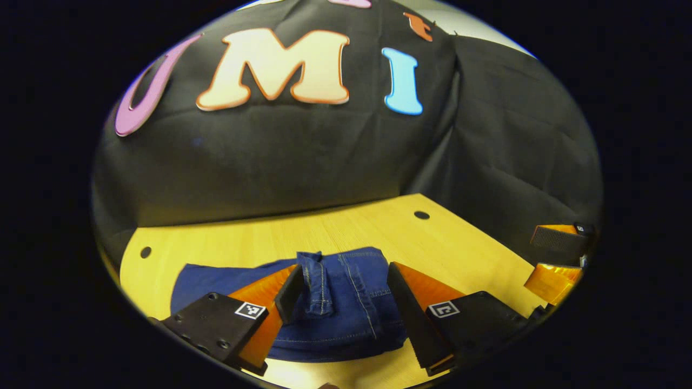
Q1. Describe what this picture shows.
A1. A fisheye view shows two black and orange gripper fingers over dark blue denim on a yellow wooden table, with colourful letters on a black cloth backdrop behind it.

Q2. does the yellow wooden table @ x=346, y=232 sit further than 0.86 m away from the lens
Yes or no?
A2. no

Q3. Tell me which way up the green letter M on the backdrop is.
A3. The letter M is upright, but it is a cream or pale orange colour, not green.

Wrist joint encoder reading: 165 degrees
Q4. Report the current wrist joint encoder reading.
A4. 165 degrees

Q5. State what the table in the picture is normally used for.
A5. A table is normally used as a flat surface for placing or working on things.

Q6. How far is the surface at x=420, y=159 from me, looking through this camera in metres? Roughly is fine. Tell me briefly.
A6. 0.56 m from the camera.

